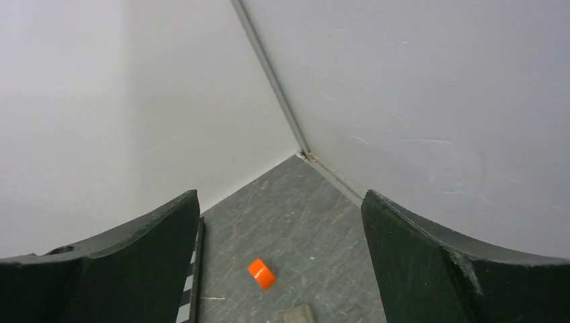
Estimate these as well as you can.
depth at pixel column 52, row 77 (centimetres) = 64.3
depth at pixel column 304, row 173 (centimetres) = 81.8
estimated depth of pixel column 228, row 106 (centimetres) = 81.5
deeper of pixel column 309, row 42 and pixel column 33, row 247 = pixel column 33, row 247
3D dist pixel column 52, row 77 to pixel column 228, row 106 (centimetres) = 40.4
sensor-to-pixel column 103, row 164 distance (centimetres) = 75.3
